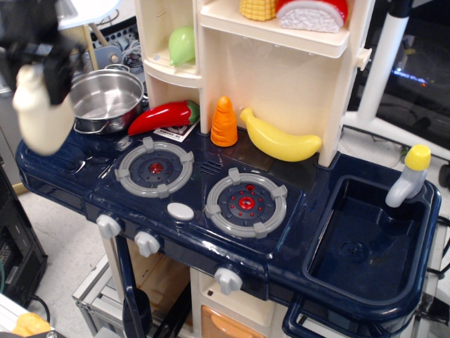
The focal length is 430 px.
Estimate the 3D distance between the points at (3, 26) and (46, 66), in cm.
4.2
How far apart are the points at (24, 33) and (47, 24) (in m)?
0.024
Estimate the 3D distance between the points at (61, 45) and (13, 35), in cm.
3.8
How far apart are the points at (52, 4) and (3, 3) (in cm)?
4.3
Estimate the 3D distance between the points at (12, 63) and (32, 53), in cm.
3.3
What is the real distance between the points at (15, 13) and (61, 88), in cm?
7.0
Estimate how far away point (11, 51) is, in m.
0.364
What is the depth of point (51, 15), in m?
0.360
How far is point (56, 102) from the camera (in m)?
0.388
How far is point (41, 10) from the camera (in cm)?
34.3
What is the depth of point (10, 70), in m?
0.378
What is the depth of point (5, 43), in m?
0.364
